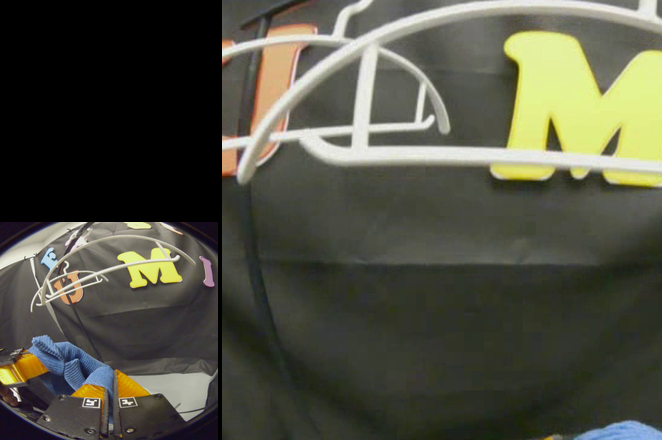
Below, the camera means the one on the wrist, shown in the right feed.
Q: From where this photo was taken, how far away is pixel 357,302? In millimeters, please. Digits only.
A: 708
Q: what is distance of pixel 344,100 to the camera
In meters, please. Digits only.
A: 0.606
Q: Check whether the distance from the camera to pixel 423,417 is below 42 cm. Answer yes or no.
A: No
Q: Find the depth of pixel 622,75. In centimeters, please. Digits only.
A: 58.8
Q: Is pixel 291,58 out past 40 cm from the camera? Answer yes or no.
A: Yes
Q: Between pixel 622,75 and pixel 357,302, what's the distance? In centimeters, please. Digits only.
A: 66.3
